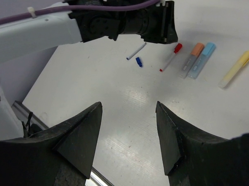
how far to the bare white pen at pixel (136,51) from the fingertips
About 444 mm
